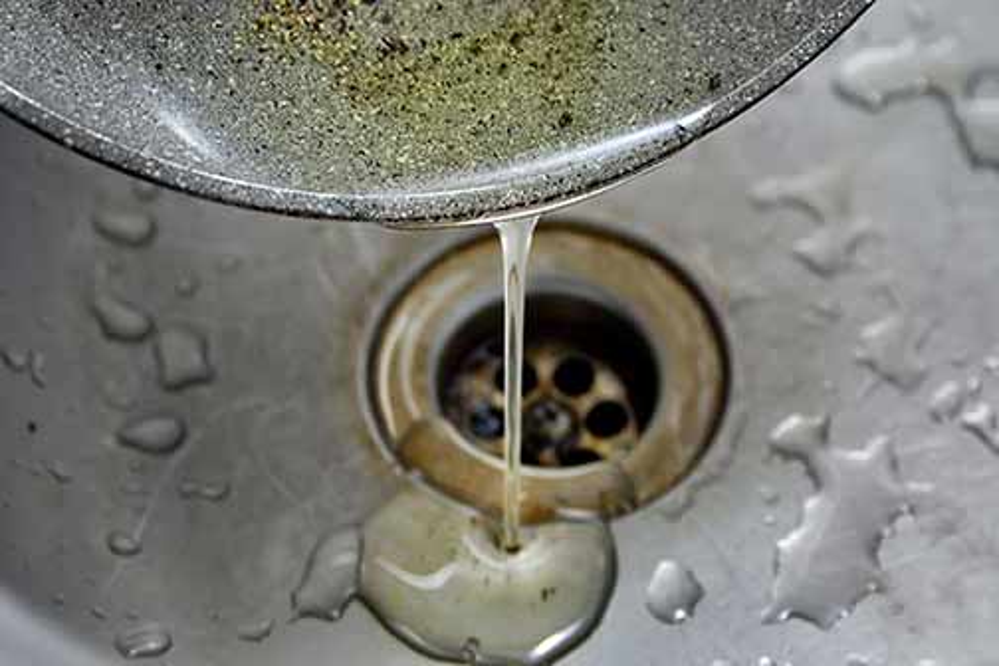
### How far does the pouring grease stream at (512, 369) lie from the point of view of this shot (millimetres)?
That's 418 millimetres.

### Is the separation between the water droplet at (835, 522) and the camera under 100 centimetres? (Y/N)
Y

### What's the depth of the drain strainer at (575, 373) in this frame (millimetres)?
I'd estimate 474 millimetres.

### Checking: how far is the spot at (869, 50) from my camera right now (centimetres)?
Roughly 49.3 centimetres from the viewpoint.

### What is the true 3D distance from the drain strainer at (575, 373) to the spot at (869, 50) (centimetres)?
10.0 centimetres or so.

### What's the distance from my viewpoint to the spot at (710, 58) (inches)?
13.5 inches, roughly.

